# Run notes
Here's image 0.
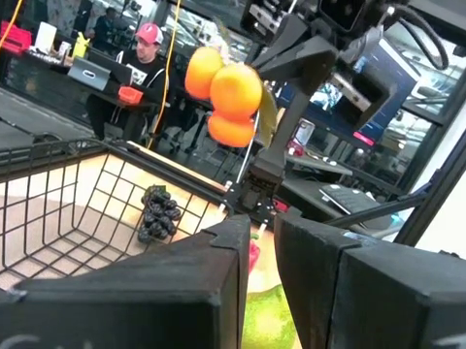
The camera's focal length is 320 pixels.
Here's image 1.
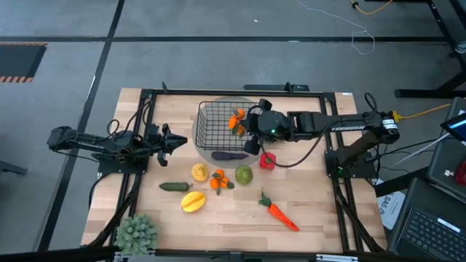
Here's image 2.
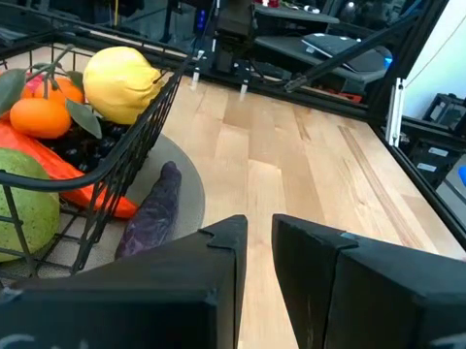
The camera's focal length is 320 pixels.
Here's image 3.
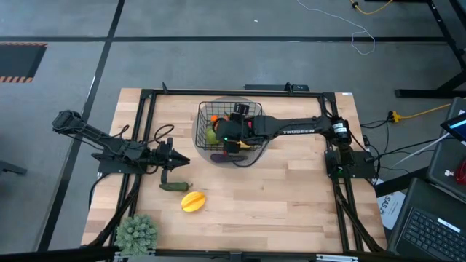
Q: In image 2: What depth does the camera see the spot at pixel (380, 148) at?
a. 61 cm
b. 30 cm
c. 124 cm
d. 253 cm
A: a
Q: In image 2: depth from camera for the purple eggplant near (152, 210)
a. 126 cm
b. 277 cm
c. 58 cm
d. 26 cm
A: d
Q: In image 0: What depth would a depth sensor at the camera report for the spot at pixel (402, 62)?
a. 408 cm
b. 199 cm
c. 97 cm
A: c
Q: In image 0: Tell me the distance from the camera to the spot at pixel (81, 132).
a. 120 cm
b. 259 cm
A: b
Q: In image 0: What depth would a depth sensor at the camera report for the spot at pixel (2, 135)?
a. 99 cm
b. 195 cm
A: b
